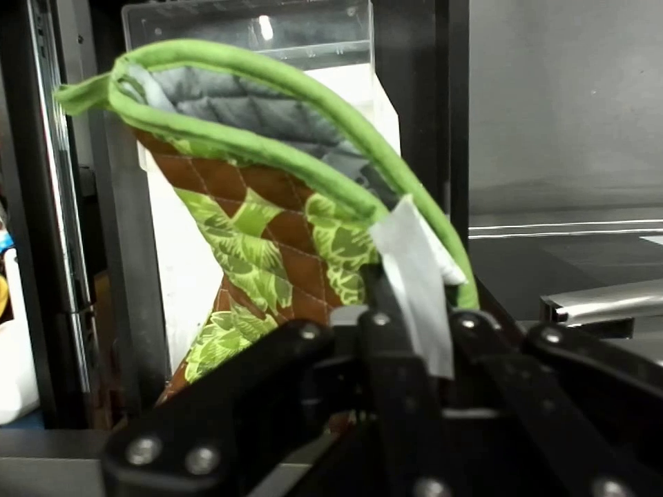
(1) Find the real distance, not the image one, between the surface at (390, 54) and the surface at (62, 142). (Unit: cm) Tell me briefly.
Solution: Estimated: 29.2 cm.
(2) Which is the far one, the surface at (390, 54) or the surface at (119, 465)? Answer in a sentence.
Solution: The surface at (390, 54) is the farther one.
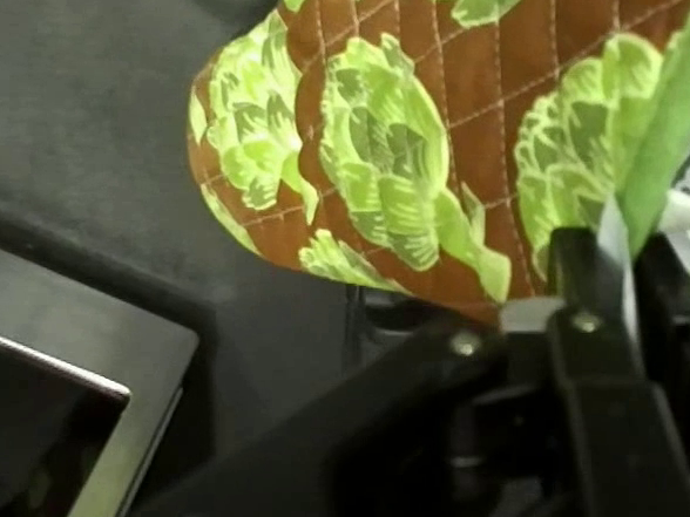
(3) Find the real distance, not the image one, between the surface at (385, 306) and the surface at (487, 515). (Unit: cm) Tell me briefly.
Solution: Estimated: 23.1 cm.
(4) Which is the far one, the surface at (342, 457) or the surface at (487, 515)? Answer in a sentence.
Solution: The surface at (487, 515) is the farther one.
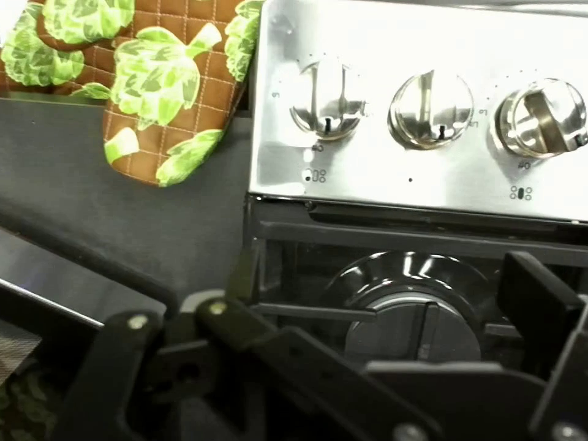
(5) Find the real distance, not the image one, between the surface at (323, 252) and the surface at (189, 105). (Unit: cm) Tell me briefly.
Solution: Estimated: 14.9 cm.
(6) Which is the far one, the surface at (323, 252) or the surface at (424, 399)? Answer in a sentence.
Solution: The surface at (323, 252) is the farther one.
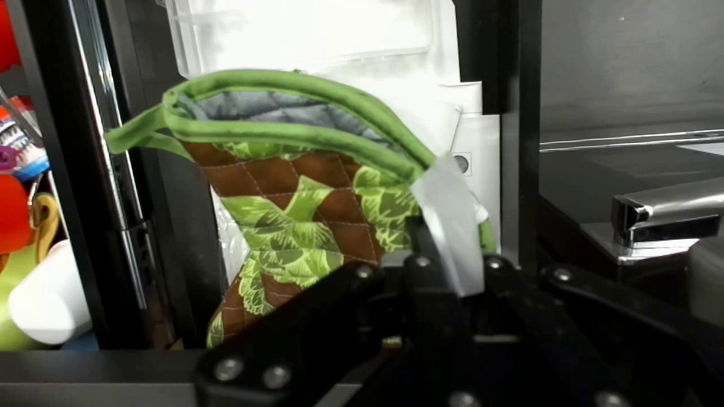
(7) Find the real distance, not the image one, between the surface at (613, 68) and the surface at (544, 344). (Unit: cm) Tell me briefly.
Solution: Estimated: 110.1 cm.
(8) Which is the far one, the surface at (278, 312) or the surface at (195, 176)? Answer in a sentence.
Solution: The surface at (195, 176) is the farther one.
